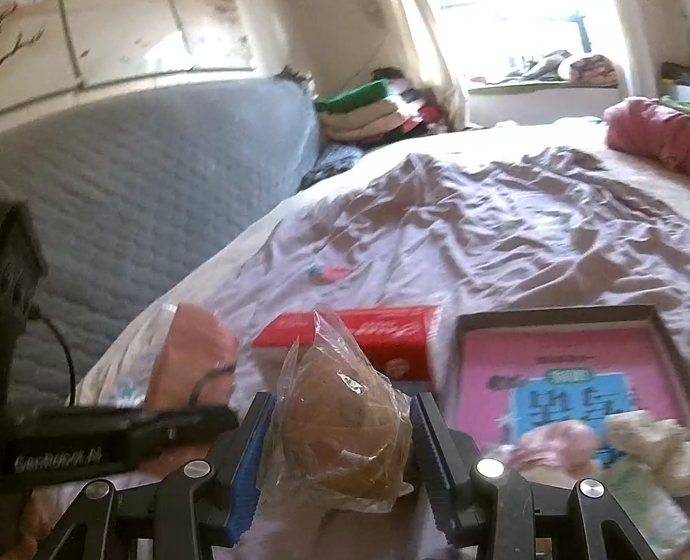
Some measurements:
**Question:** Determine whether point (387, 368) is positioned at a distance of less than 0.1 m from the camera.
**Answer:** No

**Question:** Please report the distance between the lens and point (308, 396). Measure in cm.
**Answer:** 9.8 cm

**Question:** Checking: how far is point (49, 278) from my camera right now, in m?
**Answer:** 0.511 m

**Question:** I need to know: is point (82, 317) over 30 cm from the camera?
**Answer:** Yes

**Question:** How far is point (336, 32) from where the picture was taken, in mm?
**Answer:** 2369 mm

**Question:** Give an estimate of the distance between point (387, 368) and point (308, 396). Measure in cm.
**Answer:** 18.1 cm

